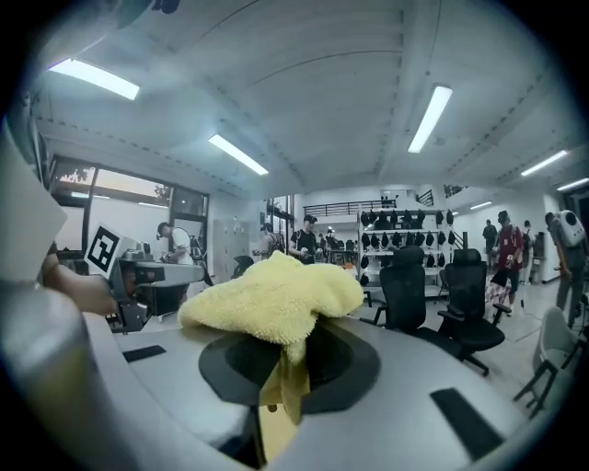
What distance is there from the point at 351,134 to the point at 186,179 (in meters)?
3.442

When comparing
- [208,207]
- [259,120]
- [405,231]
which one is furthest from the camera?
[208,207]

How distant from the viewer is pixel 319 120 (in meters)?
1.568

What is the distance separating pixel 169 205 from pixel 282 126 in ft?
9.129

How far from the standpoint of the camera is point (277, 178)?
11.190 ft

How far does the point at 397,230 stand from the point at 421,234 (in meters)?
0.514

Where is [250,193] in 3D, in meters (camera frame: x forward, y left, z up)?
(4.155, 1.390, 1.424)

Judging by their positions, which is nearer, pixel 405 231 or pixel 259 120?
pixel 259 120

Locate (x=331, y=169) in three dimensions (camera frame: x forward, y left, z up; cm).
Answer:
(296.5, -84.3, 159.6)

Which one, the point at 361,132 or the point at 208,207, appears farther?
the point at 208,207

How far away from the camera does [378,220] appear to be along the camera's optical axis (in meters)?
2.506

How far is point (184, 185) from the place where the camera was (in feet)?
8.552

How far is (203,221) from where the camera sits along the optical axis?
3218 mm

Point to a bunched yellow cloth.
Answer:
[271,295]

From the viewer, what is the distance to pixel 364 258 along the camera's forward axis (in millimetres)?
2494

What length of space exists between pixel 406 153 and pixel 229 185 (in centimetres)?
427.3

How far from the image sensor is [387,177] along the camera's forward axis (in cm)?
290.5

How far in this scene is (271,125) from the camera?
166.5 centimetres
